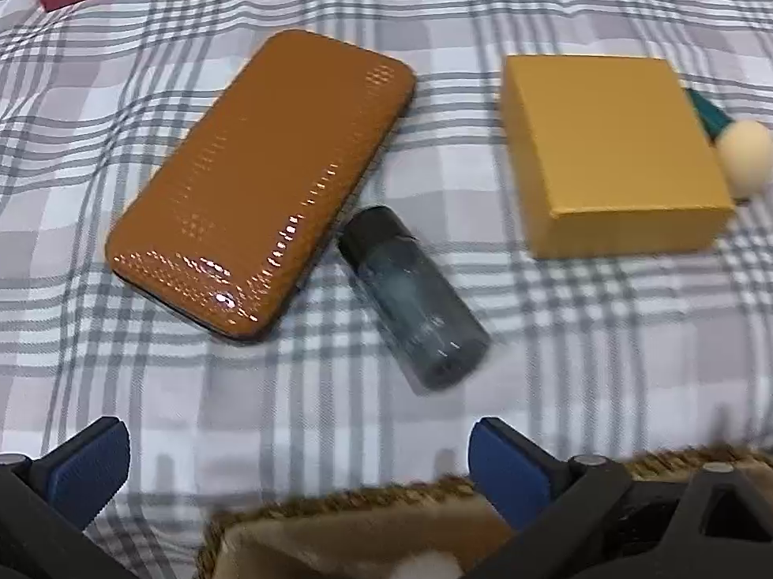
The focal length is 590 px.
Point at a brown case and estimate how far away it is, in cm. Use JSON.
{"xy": [261, 193], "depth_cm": 23.1}
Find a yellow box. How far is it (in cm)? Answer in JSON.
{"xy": [613, 154], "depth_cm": 20.1}
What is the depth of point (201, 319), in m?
0.216
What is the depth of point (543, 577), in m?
0.063
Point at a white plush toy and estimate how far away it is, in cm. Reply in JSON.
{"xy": [423, 564], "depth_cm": 18.6}
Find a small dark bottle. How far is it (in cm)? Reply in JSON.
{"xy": [411, 300], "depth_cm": 19.4}
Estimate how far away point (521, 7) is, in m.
0.289
